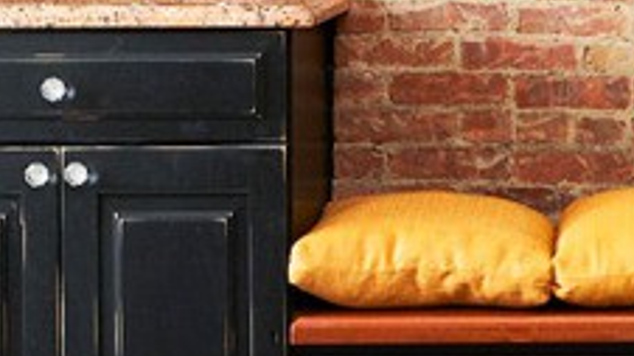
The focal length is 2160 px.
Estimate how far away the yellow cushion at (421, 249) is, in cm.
326.8
